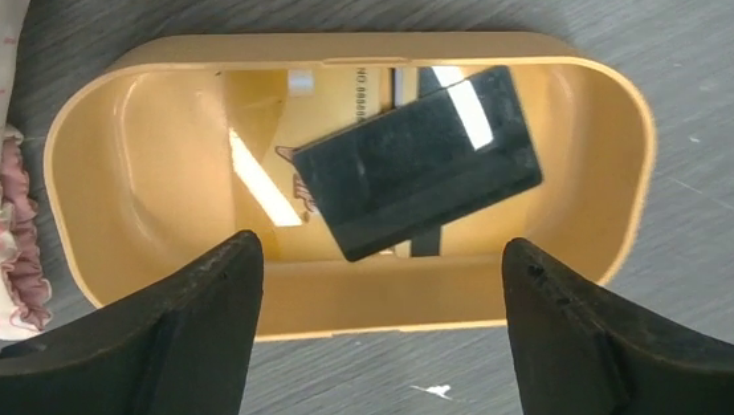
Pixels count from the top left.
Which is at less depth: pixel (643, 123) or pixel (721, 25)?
pixel (643, 123)

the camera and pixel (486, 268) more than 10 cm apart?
yes

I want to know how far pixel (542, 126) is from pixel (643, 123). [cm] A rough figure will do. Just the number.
4

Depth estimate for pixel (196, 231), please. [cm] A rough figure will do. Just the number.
23

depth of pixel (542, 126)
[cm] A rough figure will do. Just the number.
21

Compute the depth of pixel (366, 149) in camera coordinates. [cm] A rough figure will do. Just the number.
21

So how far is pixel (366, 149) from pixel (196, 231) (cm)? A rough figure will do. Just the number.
7

